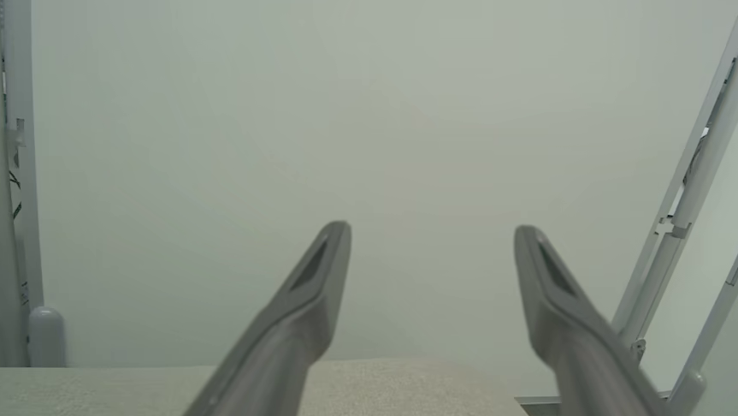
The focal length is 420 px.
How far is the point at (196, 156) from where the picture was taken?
That's 60.9 cm.
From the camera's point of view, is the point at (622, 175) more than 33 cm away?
Yep.
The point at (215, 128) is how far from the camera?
The point at (215, 128) sits about 60.2 cm away.
